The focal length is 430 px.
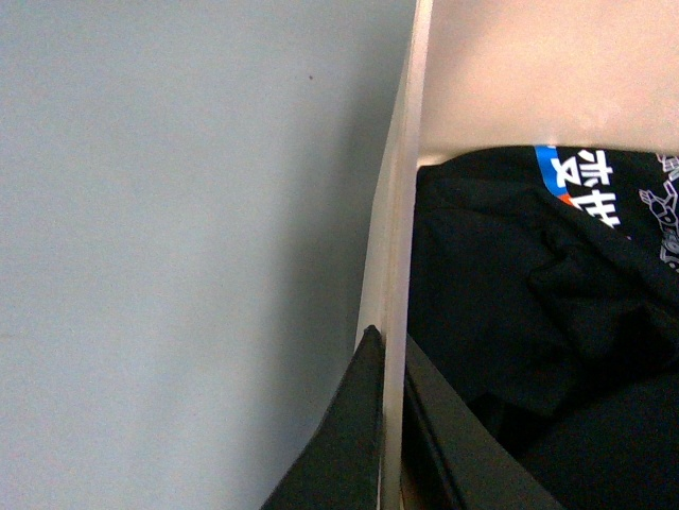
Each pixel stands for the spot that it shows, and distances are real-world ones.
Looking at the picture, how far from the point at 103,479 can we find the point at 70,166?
211 mm

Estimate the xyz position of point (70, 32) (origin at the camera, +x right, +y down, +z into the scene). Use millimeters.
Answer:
(-204, -174, 319)

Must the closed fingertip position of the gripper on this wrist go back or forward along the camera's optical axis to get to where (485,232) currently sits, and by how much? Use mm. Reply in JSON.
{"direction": "forward", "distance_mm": 141}

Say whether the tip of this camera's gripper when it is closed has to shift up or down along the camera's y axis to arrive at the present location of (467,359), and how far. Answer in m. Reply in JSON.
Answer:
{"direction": "down", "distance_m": 0.036}

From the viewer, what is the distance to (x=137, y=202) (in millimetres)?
294

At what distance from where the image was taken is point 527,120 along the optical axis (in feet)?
0.776

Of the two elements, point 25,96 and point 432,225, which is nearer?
point 432,225

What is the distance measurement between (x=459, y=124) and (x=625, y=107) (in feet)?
0.272

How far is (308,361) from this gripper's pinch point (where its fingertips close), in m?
0.179

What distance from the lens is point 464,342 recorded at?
235 mm

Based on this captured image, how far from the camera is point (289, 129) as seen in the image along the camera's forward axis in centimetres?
30.3

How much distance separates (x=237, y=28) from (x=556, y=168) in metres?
0.250

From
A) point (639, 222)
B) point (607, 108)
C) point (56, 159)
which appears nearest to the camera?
point (607, 108)

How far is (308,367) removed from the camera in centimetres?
27.2

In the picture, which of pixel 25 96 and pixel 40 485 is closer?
pixel 40 485

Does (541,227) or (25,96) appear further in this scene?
(25,96)

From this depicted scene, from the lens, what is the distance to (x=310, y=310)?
27.8 centimetres

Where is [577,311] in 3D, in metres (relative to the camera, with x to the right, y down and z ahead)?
(0.135, 0.028, 0.238)

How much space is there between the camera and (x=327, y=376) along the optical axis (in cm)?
27.0

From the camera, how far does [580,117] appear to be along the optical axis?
0.229 metres

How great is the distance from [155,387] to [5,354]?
0.102m

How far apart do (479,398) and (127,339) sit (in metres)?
0.221

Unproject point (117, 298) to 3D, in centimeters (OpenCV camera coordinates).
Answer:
(-14.8, 2.4, 28.1)

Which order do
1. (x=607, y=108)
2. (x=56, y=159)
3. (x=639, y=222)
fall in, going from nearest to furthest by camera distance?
(x=607, y=108) → (x=639, y=222) → (x=56, y=159)

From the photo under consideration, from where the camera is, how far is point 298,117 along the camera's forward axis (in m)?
0.305

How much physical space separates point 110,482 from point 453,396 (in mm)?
269

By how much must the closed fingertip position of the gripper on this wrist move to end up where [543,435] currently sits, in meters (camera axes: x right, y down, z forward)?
(0.093, 0.069, 0.110)
